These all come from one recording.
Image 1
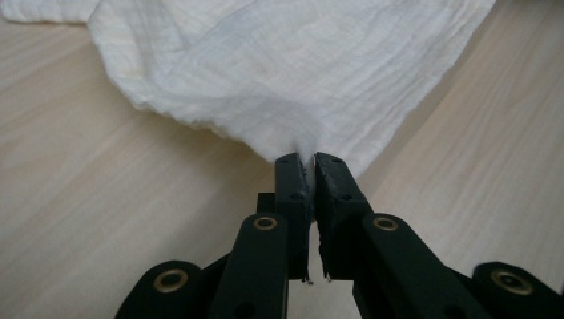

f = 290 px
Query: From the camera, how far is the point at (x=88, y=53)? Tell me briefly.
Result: Depth: 16.9 cm.
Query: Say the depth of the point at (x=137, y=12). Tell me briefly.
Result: Approximately 17.9 cm.
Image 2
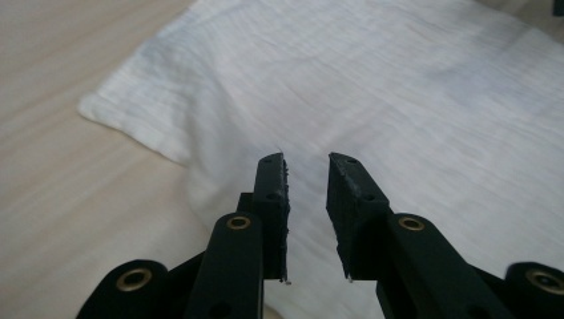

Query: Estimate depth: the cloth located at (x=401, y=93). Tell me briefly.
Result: About 19.7 cm.
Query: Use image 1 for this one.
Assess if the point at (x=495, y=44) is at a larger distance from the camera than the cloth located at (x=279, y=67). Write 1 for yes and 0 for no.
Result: 1
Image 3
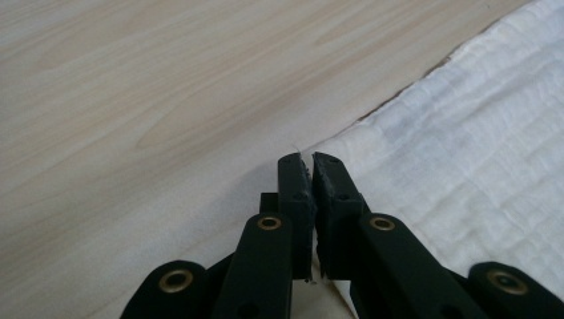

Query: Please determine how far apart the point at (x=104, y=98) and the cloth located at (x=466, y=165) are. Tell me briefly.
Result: 16.6 cm
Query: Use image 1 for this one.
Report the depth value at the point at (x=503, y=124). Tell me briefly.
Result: 18.8 cm, roughly.
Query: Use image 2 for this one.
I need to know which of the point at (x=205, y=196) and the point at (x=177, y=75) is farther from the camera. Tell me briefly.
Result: The more distant is the point at (x=177, y=75).
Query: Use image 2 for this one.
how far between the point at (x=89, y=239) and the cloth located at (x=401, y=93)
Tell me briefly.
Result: 20.7 cm
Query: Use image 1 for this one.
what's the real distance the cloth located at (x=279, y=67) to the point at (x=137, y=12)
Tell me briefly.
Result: They're about 9.5 cm apart.
